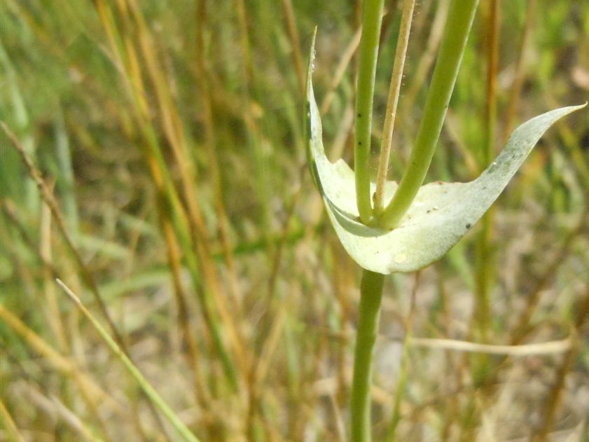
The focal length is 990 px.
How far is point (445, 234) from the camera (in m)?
0.159
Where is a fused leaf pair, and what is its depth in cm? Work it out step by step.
Pixel: (428, 205)
Edges: (327, 211), (583, 106)
Span in the image = sqrt((583 - 327)**2 + (211 - 106)**2) = 277 px
Real span ~ 4.5 cm
Distance = focal length * real span / span in the image = 990 * 4.5 / 277 = 16.1 cm
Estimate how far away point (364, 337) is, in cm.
17.1
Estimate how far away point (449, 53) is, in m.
0.150
